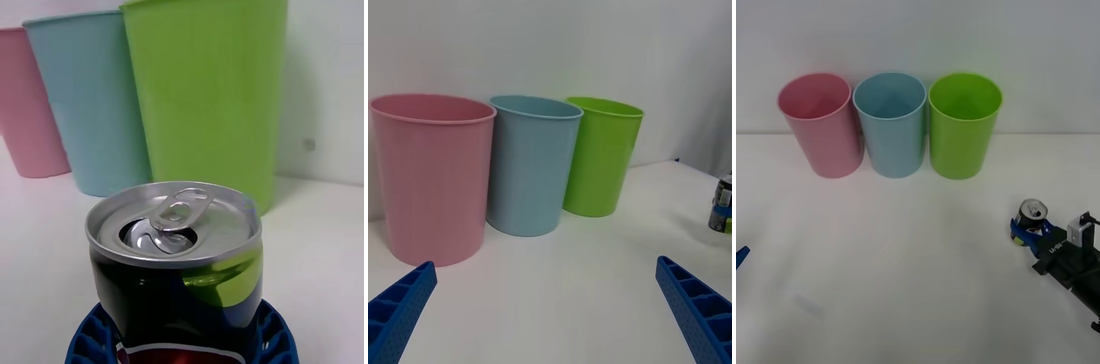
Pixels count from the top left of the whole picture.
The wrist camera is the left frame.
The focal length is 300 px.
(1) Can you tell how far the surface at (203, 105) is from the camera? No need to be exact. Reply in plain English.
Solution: 0.27 m.
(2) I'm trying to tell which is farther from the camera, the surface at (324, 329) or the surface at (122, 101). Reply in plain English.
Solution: The more distant is the surface at (122, 101).
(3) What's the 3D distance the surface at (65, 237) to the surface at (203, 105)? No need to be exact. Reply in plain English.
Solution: roughly 0.21 m
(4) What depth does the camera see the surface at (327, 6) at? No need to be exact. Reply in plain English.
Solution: Its depth is about 0.33 m.
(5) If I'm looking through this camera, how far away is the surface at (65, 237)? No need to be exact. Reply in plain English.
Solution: 0.34 m, roughly.
